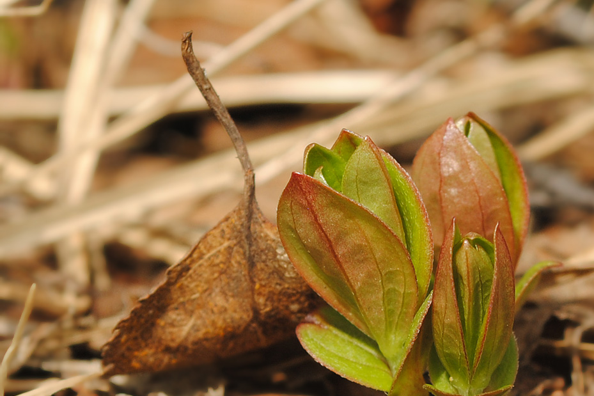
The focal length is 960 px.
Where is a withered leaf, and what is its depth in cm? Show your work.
Location: (215, 283)
Endpoints: (183, 366), (242, 140)
Size in pixels = sqrt((242 - 183)**2 + (366 - 140)**2) = 234 px
True size ~ 3.7 cm
Depth = focal length * true size / size in pixels = 960 * 3.7 / 234 = 15.2 cm
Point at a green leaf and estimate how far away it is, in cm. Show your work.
Location: (350, 260)
Endpoints: (288, 183), (406, 334)
Size in pixels = sqrt((406 - 288)**2 + (334 - 183)**2) = 192 px
True size ~ 2.6 cm
Depth = focal length * true size / size in pixels = 960 * 2.6 / 192 = 13.0 cm
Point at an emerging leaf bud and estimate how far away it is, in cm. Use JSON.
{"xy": [473, 325], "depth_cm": 12.7}
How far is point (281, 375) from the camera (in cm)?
16.3
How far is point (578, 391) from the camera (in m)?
0.158
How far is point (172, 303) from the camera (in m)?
0.153
